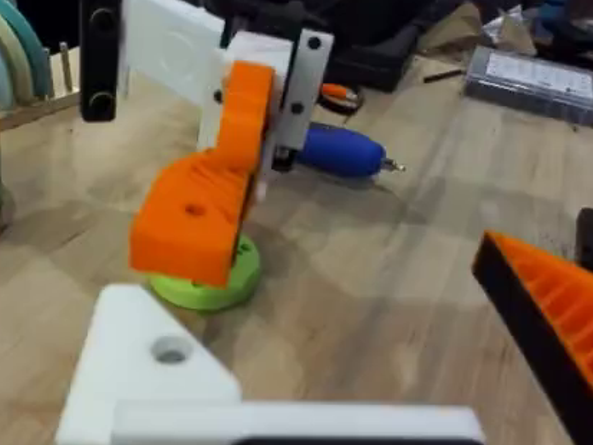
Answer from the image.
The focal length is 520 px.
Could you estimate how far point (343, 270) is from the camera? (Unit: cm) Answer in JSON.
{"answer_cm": 44.4}

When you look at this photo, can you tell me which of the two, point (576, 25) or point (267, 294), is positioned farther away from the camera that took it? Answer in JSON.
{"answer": "point (576, 25)"}

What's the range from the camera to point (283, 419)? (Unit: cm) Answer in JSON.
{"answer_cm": 10.3}

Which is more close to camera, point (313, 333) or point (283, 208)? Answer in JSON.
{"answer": "point (313, 333)"}

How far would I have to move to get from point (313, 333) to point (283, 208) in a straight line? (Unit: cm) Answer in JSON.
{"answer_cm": 15.6}

